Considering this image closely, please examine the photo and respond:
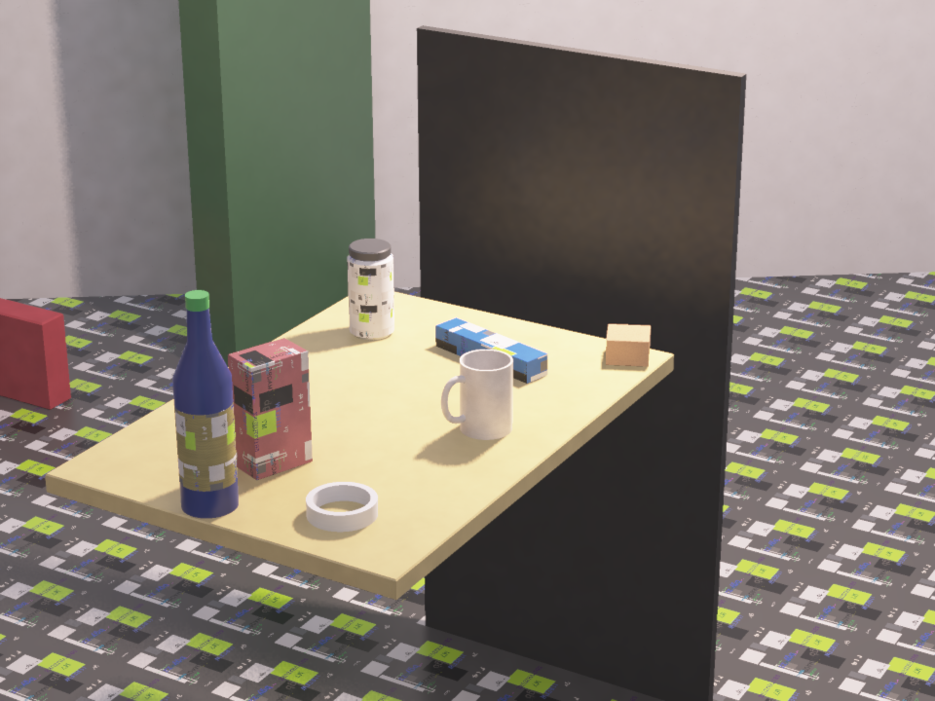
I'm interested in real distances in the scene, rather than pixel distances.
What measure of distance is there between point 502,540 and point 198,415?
3.939 feet

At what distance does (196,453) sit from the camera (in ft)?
8.501

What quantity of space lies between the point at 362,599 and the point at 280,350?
1312 millimetres

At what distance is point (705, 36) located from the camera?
5.199 metres

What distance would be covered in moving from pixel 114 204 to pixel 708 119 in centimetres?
249.2

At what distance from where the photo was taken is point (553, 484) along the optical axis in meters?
3.559

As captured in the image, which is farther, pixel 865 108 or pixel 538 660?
pixel 865 108

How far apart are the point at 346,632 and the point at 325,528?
1.260 meters

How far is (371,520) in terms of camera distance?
2.612 metres

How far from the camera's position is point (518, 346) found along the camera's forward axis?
3.050 m

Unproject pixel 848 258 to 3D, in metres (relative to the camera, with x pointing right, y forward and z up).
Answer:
(1.040, 5.479, 0.251)

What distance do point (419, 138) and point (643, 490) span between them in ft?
2.354

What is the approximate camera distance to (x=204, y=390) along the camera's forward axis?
255.5 cm

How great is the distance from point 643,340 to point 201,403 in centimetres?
78.6

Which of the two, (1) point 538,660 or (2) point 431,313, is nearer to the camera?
(2) point 431,313

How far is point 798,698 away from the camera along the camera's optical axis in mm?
3607

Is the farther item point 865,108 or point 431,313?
point 865,108

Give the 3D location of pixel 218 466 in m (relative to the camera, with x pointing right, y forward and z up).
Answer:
(-0.323, 2.604, -0.151)

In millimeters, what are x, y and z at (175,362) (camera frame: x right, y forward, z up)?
(-722, 4972, -30)

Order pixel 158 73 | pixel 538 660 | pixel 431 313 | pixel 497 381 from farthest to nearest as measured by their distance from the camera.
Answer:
pixel 158 73, pixel 538 660, pixel 431 313, pixel 497 381

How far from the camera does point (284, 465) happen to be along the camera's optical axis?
274.8 cm

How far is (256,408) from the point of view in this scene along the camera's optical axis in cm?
268.6

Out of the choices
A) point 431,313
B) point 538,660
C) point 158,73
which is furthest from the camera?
point 158,73
